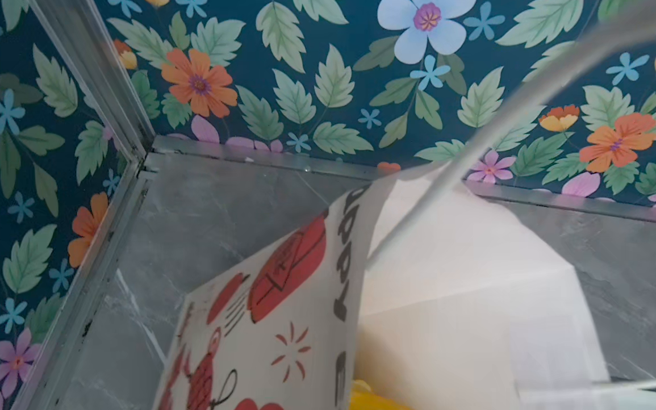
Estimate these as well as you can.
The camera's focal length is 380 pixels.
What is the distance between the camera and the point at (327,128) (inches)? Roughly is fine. ~19 inches
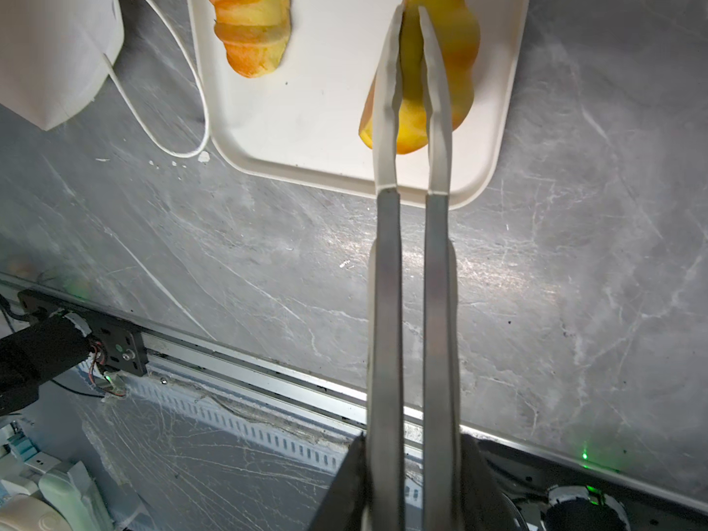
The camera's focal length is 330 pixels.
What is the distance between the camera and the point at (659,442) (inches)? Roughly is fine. ~9 inches
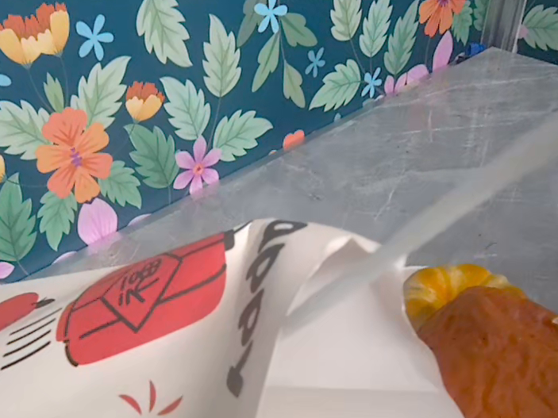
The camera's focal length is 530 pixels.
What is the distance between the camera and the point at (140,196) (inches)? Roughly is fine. ~21 inches
